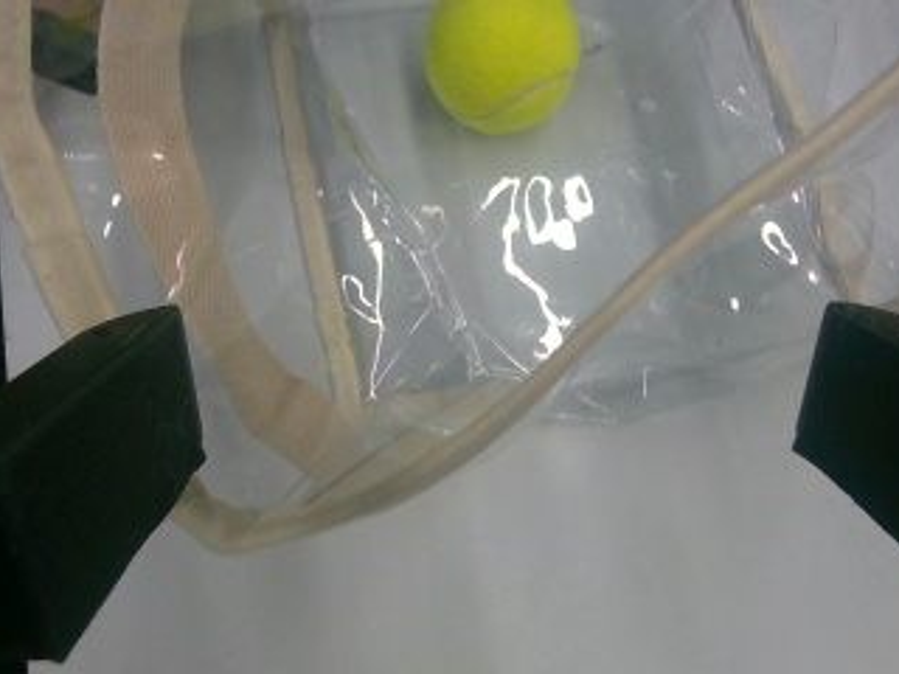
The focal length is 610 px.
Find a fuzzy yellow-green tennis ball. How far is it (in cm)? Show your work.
Position in the image: (501, 43)
Edge pixels: (428, 67), (577, 67)
Size in the image = 577 - 428 = 149 px
Actual size ~ 6.2 cm
Depth = focal length * actual size / size in the image = 610 * 6.2 / 149 = 25.4 cm
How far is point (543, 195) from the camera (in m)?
0.29
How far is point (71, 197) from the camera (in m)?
0.13
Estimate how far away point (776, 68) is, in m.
0.30
